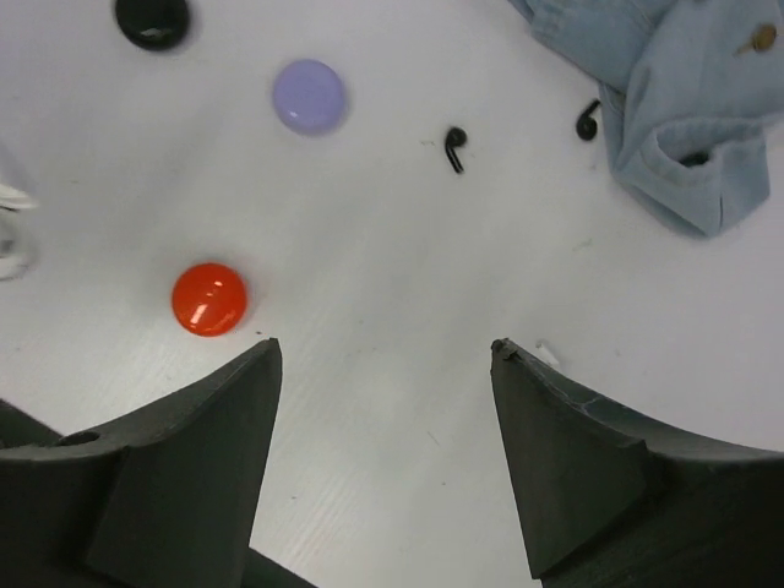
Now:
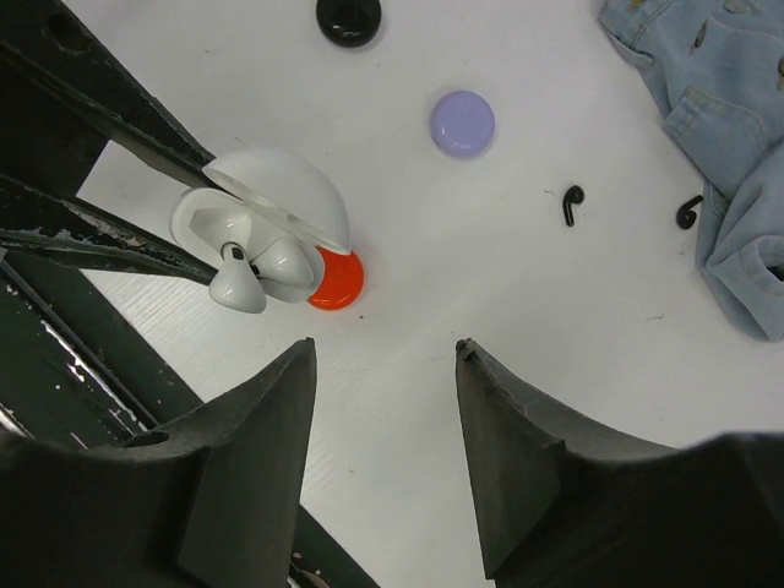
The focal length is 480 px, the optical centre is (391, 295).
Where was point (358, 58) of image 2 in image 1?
[176, 59]
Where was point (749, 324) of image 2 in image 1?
[682, 223]
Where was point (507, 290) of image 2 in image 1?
[409, 261]
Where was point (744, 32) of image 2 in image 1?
out of view
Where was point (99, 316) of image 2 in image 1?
out of view
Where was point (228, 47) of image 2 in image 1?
[35, 86]
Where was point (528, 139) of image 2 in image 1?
[388, 92]
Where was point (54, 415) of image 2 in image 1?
out of view
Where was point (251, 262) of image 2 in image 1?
moved
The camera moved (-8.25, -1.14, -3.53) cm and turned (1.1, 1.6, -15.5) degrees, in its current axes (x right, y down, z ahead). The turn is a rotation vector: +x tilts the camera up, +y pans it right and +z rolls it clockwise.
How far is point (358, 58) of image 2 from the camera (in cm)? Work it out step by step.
In image 1: (176, 59)
Lens distortion: small
Corrected for the turn = (176, 59) rotated by (-1.1, -1.6, 15.5) degrees = (232, 17)
Disparity in x = 232 - 358 = -126 px
Pixels from centre = 232 - 391 = -159 px
Depth = (focal length * move right - pixels from centre * move ahead) / disparity = (480 * (-8.25) - (-159) * (-3.53)) / (-126) = (-3960 - 561.27) / (-126) = -4521.27 / (-126) = 35.9 cm
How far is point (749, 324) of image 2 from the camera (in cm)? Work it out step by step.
In image 1: (682, 223)
Lens distortion: small
Corrected for the turn = (682, 223) rotated by (-1.1, -1.6, 15.5) degrees = (671, 310)
Disparity in x = 671 - 749 = -78 px
Pixels from centre = 671 - 391 = 280 px
Depth = (focal length * move right - pixels from centre * move ahead) / disparity = (480 * (-8.25) - 280 * (-3.53)) / (-78) = (-3960 - (-988.4)) / (-78) = -2971.6 / (-78) = 38.1 cm
